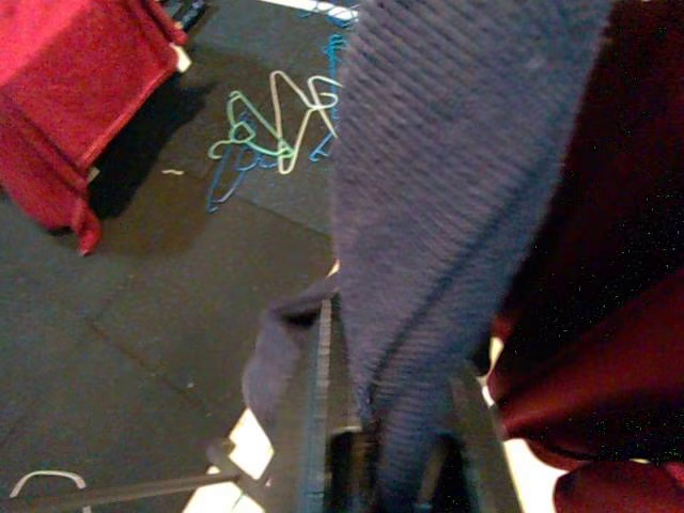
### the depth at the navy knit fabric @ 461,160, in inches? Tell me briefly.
Roughly 2.2 inches.

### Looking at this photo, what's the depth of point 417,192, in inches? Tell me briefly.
That's 2.2 inches.

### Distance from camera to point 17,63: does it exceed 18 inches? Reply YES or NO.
YES

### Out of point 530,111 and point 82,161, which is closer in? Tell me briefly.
The closer one is point 530,111.

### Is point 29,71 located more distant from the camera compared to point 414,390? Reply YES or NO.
YES

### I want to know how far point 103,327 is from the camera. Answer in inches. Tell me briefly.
Approximately 41.8 inches.

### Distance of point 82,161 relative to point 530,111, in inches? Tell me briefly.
Roughly 45.0 inches in a straight line.

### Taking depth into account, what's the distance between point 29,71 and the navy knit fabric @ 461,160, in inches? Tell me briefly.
Somewhere around 44.9 inches.

